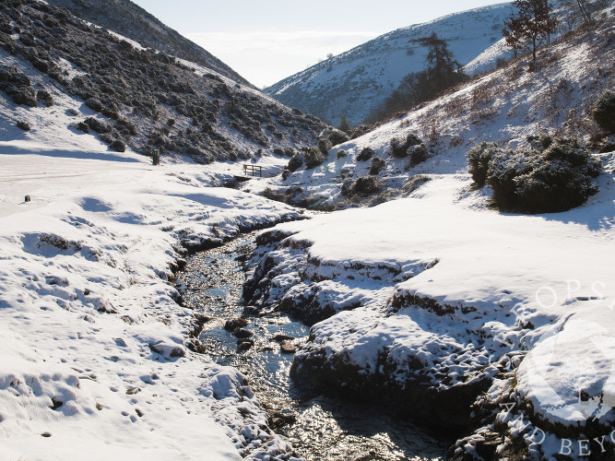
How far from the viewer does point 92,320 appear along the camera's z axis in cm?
973

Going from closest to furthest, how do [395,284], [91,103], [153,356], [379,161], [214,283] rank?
[153,356] < [395,284] < [214,283] < [379,161] < [91,103]

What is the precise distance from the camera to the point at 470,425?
692 cm

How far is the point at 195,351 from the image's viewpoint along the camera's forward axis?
10.2 m

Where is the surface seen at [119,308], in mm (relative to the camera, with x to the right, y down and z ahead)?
(-5296, 2193, 11222)

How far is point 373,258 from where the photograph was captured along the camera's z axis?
39.5ft

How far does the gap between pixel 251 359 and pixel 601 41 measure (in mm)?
32107

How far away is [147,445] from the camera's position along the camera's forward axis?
6.16 metres

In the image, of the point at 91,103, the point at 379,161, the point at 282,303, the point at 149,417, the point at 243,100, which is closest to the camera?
the point at 149,417

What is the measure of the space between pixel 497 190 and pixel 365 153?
56.2ft

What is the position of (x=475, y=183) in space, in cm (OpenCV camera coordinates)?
(856, -238, 1979)

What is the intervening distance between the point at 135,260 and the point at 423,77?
1793 inches

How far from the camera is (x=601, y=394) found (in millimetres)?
5230

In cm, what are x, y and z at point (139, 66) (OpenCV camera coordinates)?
(-2438, -2384, 5753)

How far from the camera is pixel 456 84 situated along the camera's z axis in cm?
4182

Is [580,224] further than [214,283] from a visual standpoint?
No

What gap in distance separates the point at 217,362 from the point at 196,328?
194cm

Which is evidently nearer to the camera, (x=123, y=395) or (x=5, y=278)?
(x=123, y=395)

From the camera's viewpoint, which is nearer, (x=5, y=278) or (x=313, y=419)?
(x=313, y=419)

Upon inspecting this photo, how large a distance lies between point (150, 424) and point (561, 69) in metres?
32.0

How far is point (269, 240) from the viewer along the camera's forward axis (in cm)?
1879

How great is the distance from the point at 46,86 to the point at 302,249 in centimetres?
3984

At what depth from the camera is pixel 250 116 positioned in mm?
64949
